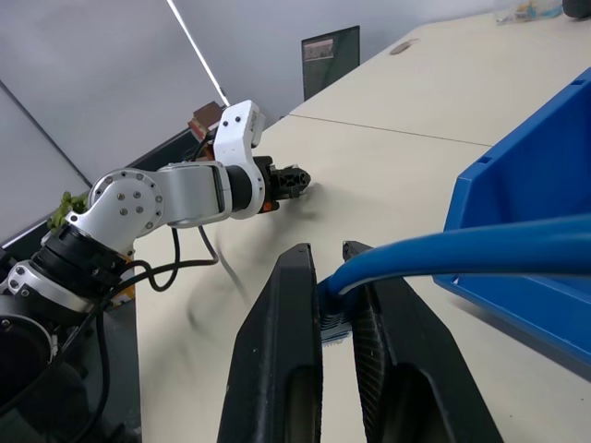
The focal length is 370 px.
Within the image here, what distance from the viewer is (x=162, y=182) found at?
29.8 centimetres

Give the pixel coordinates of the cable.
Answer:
[461, 248]

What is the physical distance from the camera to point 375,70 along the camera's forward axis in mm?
718

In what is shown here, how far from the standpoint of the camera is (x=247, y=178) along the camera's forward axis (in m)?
0.353

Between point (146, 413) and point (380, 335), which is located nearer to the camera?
point (380, 335)

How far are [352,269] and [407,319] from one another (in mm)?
13

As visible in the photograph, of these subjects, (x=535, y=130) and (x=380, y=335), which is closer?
(x=380, y=335)

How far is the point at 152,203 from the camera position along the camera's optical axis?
0.292 metres

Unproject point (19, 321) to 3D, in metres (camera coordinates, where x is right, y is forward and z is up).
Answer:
(-0.187, 0.246, -0.069)

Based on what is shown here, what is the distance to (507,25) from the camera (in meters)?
0.574

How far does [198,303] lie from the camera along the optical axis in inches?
14.96

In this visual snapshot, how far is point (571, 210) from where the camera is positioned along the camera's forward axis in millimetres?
234

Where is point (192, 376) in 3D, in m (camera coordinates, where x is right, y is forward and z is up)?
(-0.082, 0.299, -0.128)

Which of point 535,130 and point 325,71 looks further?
point 325,71

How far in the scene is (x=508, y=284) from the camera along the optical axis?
0.173 meters

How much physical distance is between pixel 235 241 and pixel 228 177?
126mm

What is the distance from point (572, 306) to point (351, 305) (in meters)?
0.127

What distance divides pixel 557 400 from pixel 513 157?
122 millimetres
